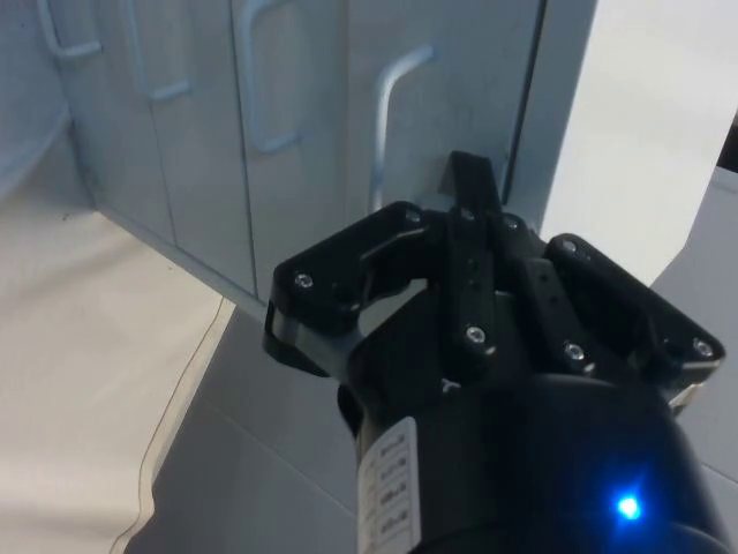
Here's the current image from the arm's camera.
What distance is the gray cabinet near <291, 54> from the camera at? 291mm
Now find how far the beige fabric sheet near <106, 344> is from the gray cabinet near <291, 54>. 384mm
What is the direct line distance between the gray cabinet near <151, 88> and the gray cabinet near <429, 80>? 201mm
